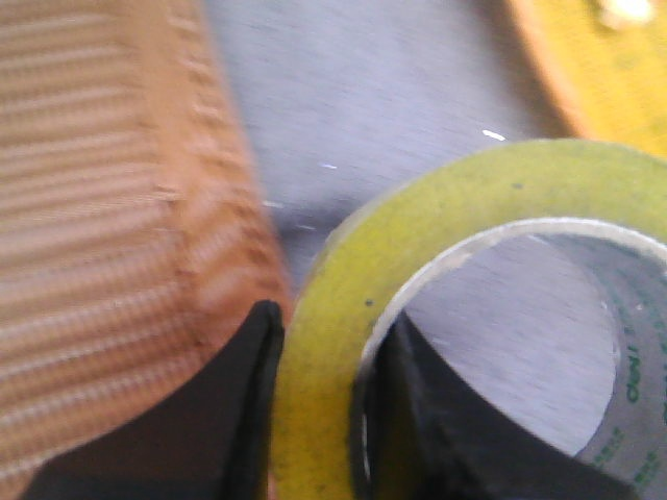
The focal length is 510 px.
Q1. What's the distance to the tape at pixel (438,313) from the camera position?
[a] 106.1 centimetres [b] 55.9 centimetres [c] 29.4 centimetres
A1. [c] 29.4 centimetres

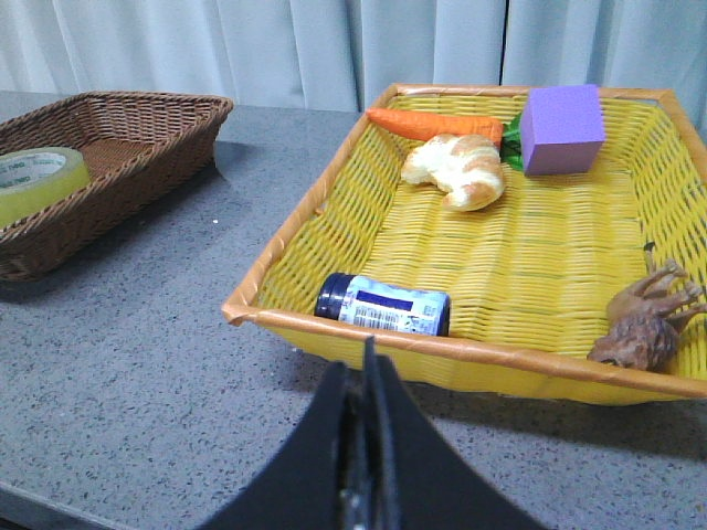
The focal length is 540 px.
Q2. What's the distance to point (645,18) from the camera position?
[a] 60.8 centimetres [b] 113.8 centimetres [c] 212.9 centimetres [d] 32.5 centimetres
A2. [a] 60.8 centimetres

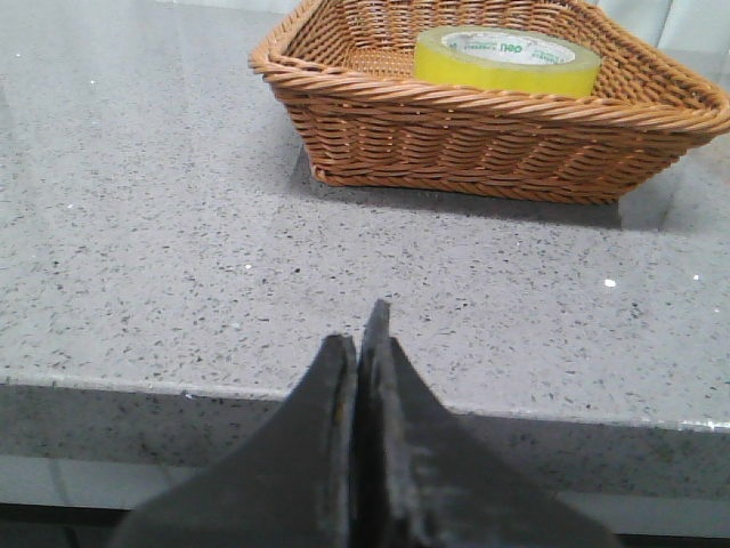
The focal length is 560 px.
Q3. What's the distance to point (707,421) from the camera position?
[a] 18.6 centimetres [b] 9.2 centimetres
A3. [a] 18.6 centimetres

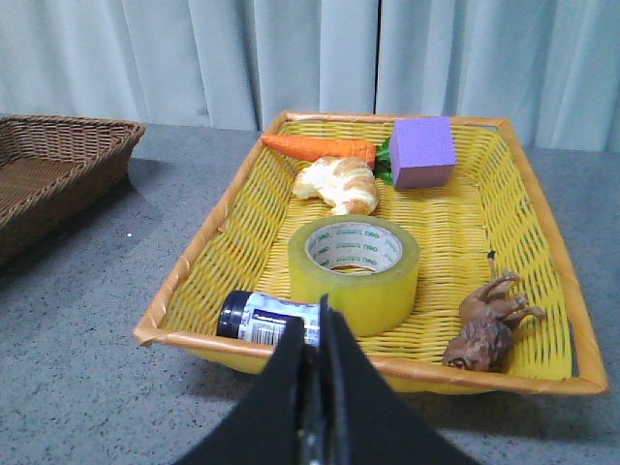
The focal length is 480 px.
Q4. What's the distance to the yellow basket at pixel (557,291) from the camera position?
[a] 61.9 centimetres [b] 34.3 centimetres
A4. [b] 34.3 centimetres

